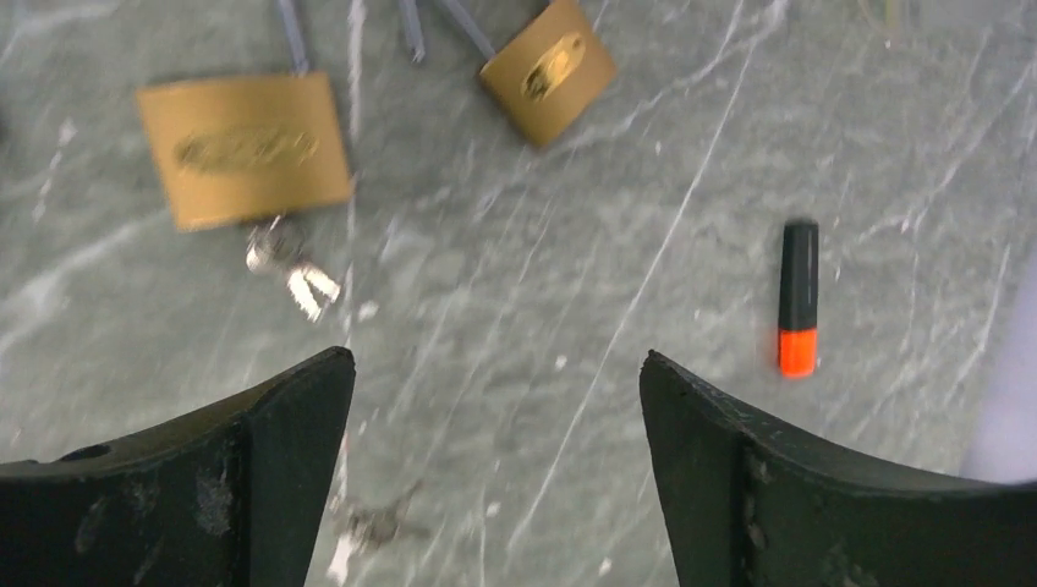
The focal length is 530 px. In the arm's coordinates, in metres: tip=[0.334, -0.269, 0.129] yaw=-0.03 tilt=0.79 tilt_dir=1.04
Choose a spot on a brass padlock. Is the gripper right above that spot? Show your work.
Brass padlock: at (549, 73)
Going straight down, the gripper lands at: (399, 284)
Gap right in the picture: about 0.066 m
Gap up in the picture: about 0.096 m
Picture right, in the arm's axes = (cos(yaw), sin(yaw)) = (cos(-0.03), sin(-0.03)) = (1.000, -0.030)
Picture up, in the arm's axes = (-sin(yaw), cos(yaw)) = (0.030, 1.000)
Move = gap right * picture right + gap up * picture up = 0.066 * (1.000, -0.030) + 0.096 * (0.030, 1.000) = (0.069, 0.094) m
Goal = tip + move = (0.334, -0.269) + (0.069, 0.094) = (0.403, -0.175) m
Length of the move = sqrt(0.069^2 + 0.094^2) = 0.117 m
Lined up (within 0.02 m)? 0.117 >= 0.02, so no
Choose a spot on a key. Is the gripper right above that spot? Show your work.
Key: at (275, 256)
Going straight down, the gripper lands at: (399, 284)
Gap right in the picture: about -0.054 m
Gap up in the picture: about 0.016 m
Picture right, in the arm's axes = (cos(yaw), sin(yaw)) = (cos(-0.03), sin(-0.03)) = (1.000, -0.030)
Picture up, in the arm's axes = (-sin(yaw), cos(yaw)) = (0.030, 1.000)
Move = gap right * picture right + gap up * picture up = -0.054 * (1.000, -0.030) + 0.016 * (0.030, 1.000) = (-0.054, 0.018) m
Goal = tip + move = (0.334, -0.269) + (-0.054, 0.018) = (0.280, -0.251) m
Length of the move = sqrt((-0.054)^2 + 0.018^2) = 0.057 m
Lined up (within 0.02 m)? 0.057 >= 0.02, so no
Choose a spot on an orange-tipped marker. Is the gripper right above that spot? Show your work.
Orange-tipped marker: at (797, 296)
Going straight down, the gripper lands at: (399, 284)
Gap right in the picture: about 0.259 m
Gap up in the picture: about -0.023 m
Picture right, in the arm's axes = (cos(yaw), sin(yaw)) = (cos(-0.03), sin(-0.03)) = (1.000, -0.030)
Picture up, in the arm's axes = (-sin(yaw), cos(yaw)) = (0.030, 1.000)
Move = gap right * picture right + gap up * picture up = 0.259 * (1.000, -0.030) + (-0.023) * (0.030, 1.000) = (0.258, -0.031) m
Goal = tip + move = (0.334, -0.269) + (0.258, -0.031) = (0.592, -0.300) m
Length of the move = sqrt(0.258^2 + (-0.031)^2) = 0.260 m
Lined up (within 0.02 m)? 0.260 >= 0.02, so no
